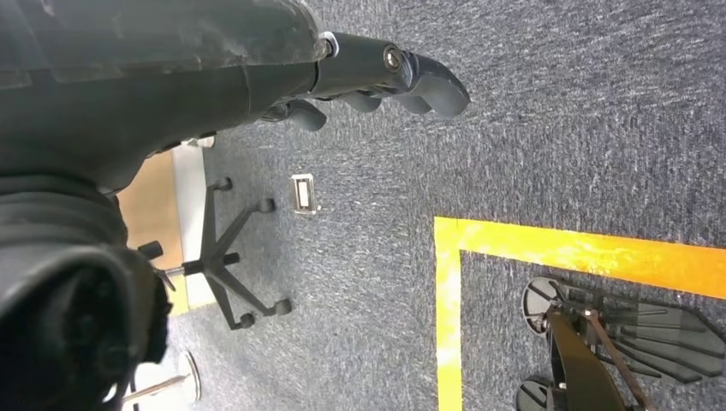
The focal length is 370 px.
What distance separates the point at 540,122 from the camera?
0.52 m

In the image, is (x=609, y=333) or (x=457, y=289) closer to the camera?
(x=609, y=333)

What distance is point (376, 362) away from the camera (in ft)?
2.66

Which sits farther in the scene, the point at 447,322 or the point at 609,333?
the point at 447,322

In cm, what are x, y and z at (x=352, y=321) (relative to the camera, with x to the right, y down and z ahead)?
(-2.7, 27.7, 85.1)

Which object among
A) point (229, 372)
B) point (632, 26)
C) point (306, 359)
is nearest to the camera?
point (632, 26)

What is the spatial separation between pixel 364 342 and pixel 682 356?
565mm

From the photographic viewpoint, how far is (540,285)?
535mm

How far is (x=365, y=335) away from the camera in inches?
32.50

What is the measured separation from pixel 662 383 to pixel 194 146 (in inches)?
50.78

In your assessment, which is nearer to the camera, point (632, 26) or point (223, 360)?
point (632, 26)

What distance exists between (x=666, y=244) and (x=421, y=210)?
35.4cm

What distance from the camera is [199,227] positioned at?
125.9 cm

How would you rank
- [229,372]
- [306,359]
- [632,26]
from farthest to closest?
[229,372] > [306,359] > [632,26]

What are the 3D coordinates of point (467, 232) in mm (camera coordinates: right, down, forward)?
(175, 52, 620)

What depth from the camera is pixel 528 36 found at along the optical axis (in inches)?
20.00

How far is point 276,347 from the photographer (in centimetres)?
109.9

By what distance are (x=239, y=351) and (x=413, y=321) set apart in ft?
2.64

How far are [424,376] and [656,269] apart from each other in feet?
1.47

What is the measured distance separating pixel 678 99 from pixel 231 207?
1102 mm

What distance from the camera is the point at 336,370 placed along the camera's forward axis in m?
0.91

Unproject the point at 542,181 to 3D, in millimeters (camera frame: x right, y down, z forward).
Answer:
(256, -28, 527)

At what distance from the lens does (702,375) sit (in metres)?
0.42
